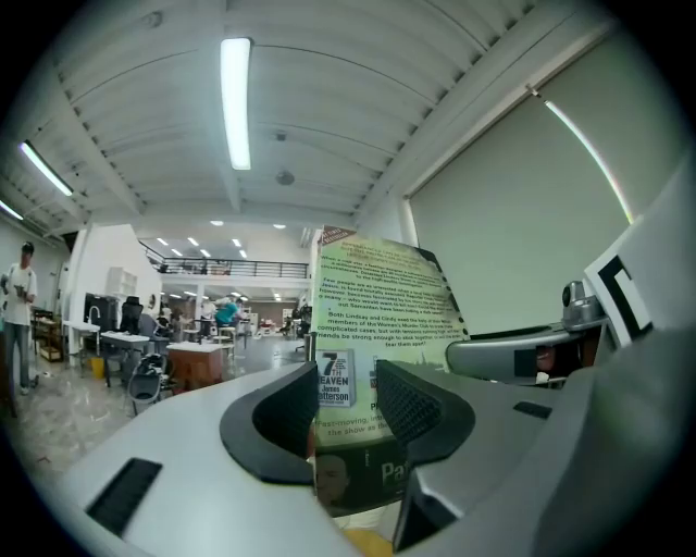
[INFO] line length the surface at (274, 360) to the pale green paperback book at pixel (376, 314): 3.62 meters
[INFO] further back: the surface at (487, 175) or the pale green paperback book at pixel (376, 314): The surface at (487, 175)
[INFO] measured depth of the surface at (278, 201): 2.30 meters
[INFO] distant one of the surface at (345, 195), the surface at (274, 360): The surface at (274, 360)
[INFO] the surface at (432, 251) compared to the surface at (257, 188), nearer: The surface at (432, 251)
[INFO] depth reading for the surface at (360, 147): 1.51 meters
